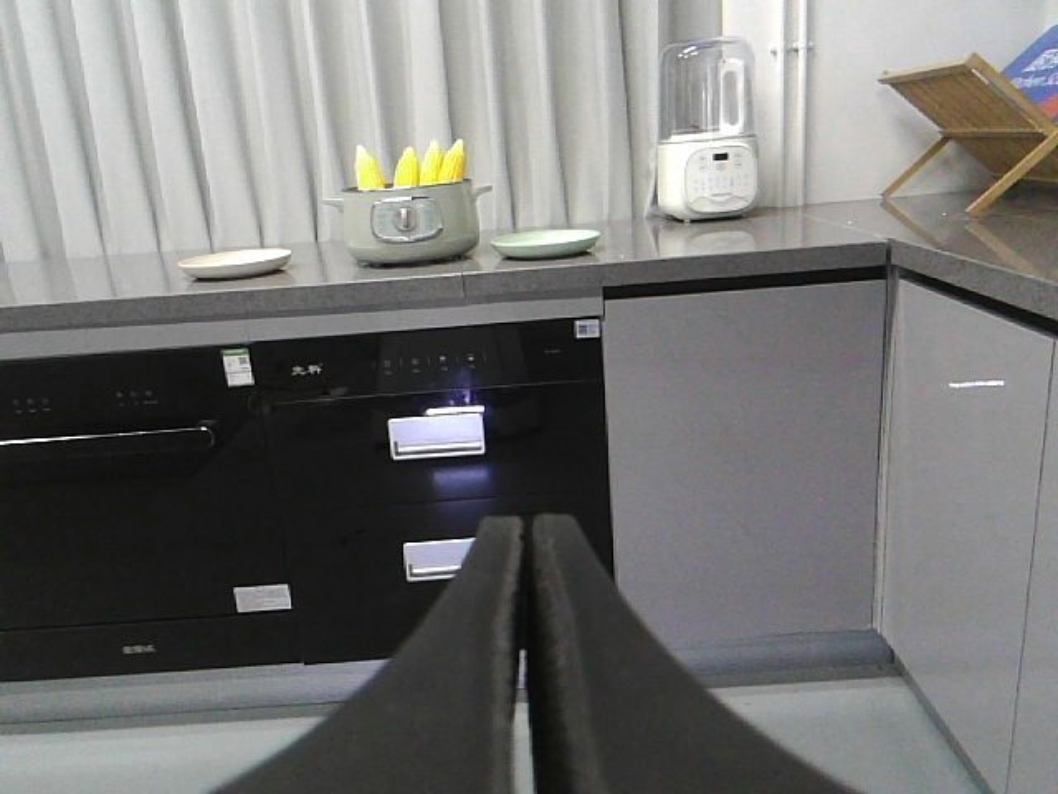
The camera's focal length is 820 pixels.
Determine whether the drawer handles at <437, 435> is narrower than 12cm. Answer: Yes
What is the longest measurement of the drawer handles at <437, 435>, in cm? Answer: 16.4cm
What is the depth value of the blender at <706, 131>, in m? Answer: 1.743m
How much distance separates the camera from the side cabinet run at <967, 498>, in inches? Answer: 44.9in
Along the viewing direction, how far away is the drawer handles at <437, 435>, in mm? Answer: 1411mm
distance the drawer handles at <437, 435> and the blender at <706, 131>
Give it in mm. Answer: 883mm
